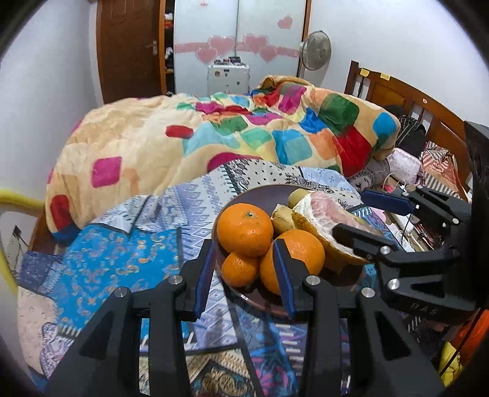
Determine the physical width of the small orange near [240, 270]. (Unit: centimetres)
=> About 3.4 cm across.
distance from the colourful patchwork blanket near [244, 137] to the dark round plate near [260, 192]? (Unit: centimetres)
=> Just about 28.1 cm.
Of the small orange near [240, 270] and the fan near [314, 51], which is a longer way from the camera?
=> It's the fan.
Is the colourful patchwork blanket near [244, 137] nearer the camera than the dark round plate near [260, 192], or is it the reverse?
=> Going with the dark round plate.
